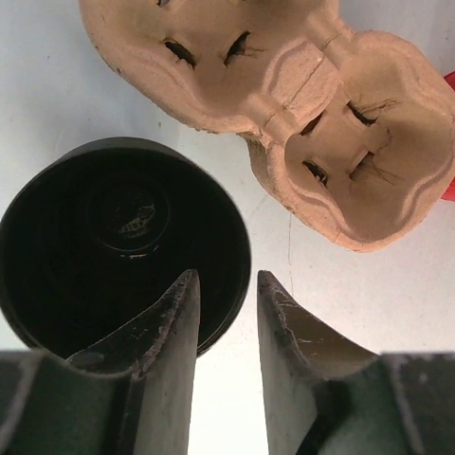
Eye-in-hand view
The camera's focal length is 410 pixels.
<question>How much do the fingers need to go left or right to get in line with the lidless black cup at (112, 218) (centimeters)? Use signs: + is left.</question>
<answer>+6.3</answer>
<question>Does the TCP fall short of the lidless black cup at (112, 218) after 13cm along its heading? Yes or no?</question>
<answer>No</answer>
